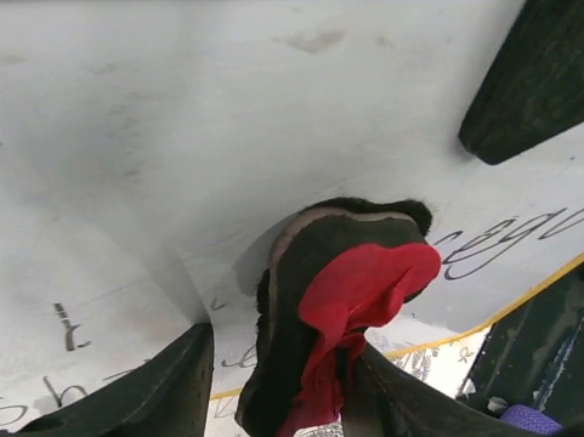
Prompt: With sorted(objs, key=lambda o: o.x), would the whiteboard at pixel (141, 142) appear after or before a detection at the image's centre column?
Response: before

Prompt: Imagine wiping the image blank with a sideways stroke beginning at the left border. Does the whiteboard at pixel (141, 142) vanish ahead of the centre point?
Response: yes

